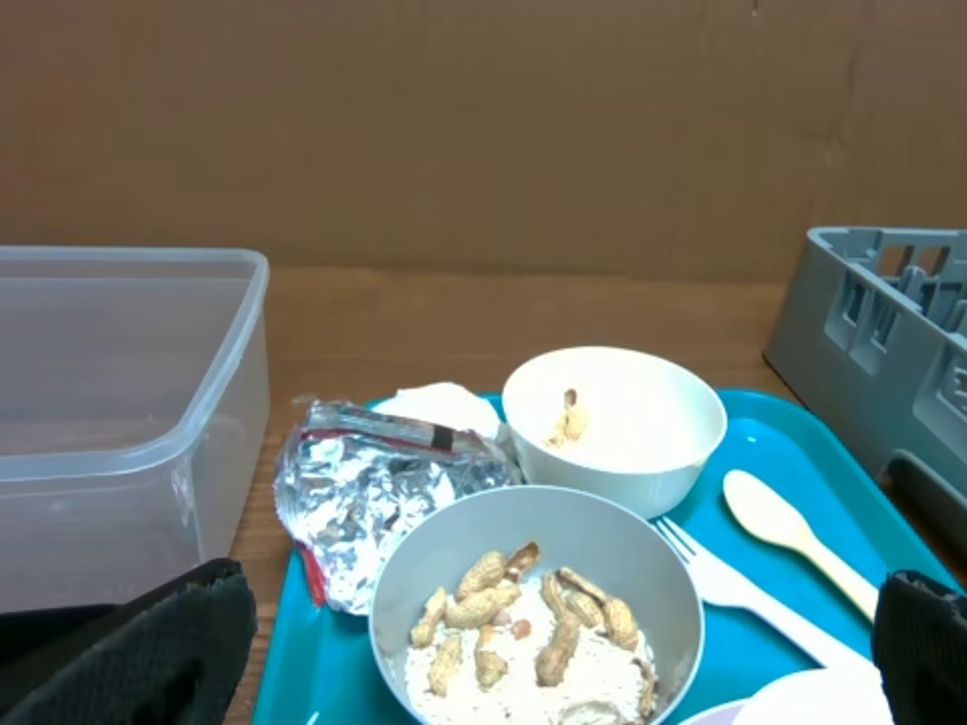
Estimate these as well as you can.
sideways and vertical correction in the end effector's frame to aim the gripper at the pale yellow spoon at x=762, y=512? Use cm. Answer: Right: 10.3 centimetres, down: 14.7 centimetres
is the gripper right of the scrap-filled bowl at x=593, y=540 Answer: No
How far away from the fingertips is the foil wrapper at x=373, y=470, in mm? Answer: 213 millimetres
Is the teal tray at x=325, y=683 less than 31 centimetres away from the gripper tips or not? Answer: Yes
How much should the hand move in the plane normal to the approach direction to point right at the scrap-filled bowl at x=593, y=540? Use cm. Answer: Right: 1.2 centimetres, down: 12.2 centimetres
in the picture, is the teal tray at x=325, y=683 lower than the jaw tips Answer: Yes
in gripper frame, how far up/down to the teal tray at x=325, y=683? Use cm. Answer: Down: 14.8 centimetres
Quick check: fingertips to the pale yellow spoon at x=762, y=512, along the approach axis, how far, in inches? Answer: 7.9 inches
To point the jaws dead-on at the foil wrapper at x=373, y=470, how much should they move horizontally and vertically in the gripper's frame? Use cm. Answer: Left: 8.5 centimetres, down: 9.7 centimetres
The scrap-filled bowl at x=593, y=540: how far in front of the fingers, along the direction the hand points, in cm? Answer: 15.2 centimetres
